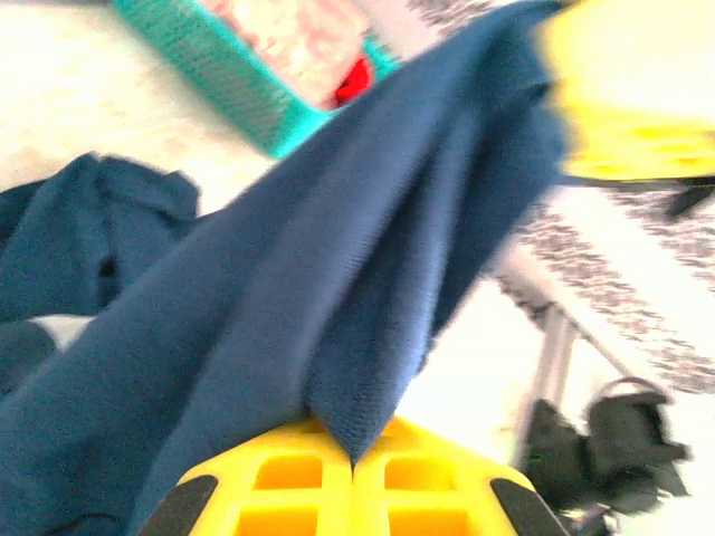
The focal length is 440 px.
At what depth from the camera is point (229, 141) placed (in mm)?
510

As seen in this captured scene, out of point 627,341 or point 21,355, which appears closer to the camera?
point 21,355

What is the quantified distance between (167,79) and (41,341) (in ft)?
1.252

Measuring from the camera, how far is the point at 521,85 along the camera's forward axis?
0.279 feet

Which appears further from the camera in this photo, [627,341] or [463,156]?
[627,341]

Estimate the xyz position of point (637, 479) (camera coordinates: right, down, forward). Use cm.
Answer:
(23.6, 17.1, 35.7)

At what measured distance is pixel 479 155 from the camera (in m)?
0.089

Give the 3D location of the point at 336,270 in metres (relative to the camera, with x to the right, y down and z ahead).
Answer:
(-0.002, 0.000, 0.078)

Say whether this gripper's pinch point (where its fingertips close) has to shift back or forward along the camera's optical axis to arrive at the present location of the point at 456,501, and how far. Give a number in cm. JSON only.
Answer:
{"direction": "back", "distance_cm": 3.5}

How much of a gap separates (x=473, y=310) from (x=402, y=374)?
52.6cm

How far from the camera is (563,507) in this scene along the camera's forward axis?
1.373 feet

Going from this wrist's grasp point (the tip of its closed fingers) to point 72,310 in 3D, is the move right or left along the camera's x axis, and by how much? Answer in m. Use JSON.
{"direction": "left", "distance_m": 0.177}

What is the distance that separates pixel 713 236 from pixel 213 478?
69.3cm

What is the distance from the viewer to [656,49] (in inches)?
3.19

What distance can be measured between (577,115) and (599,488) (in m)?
0.413

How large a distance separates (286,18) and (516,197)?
605 mm

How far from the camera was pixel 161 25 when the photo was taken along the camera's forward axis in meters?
0.489

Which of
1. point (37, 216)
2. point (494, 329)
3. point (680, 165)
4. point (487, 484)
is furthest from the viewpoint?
point (494, 329)

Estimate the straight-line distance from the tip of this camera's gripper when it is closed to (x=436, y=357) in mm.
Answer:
411

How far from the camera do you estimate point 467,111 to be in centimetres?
8.7

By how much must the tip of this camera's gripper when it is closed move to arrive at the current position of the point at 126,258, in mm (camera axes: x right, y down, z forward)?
(-159, -44, 216)

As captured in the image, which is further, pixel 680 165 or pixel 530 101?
pixel 680 165

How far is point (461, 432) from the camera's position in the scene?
0.447 meters

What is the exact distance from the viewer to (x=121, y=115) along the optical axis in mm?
444

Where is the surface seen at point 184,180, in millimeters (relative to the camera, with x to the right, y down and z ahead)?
(-144, -80, 382)

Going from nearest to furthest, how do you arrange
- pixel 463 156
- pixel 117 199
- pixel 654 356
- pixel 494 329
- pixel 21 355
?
pixel 463 156 < pixel 21 355 < pixel 117 199 < pixel 494 329 < pixel 654 356

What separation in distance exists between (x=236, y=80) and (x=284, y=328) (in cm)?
46.1
